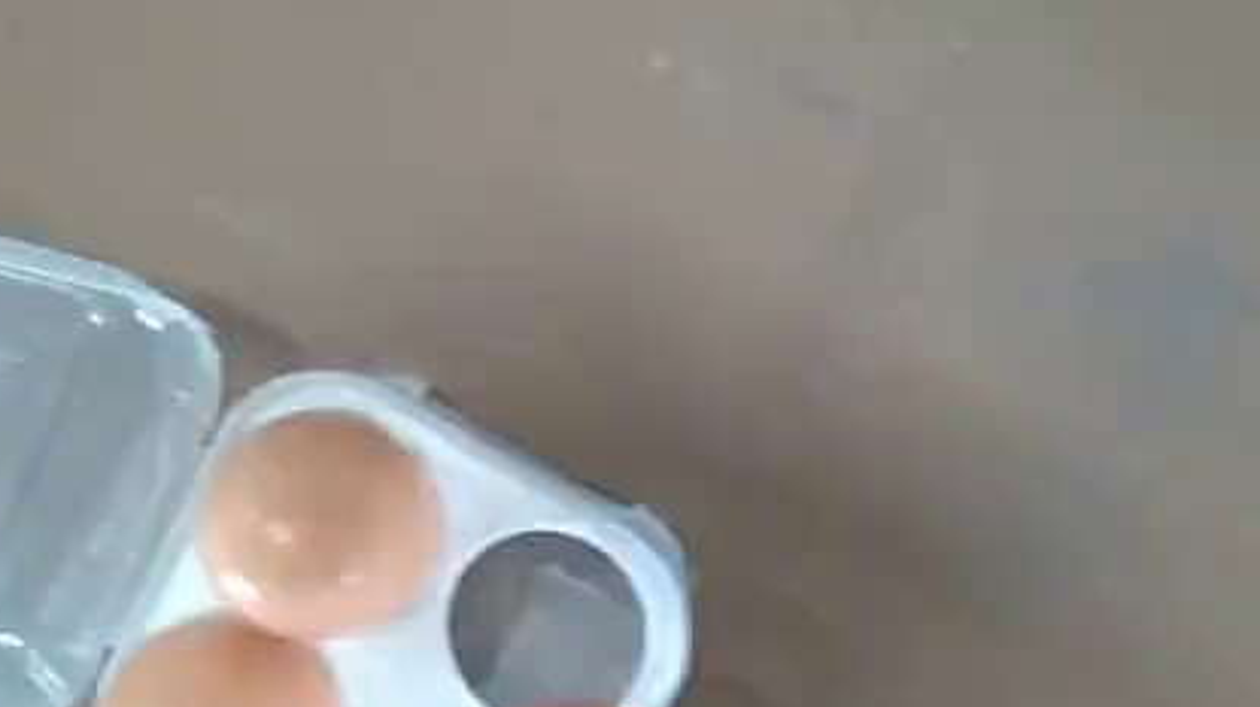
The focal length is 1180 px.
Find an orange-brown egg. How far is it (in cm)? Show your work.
Location: (323, 508)
Opposite edges: (201, 524), (441, 524)
Apparent size = 441 - 201 = 240 px
Actual size ~ 4.3 cm
Depth = focal length * actual size / apparent size = 1180 * 4.3 / 240 = 21.1 cm
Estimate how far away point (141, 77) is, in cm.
25.5
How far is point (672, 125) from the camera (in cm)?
24.4
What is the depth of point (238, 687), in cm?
22.0
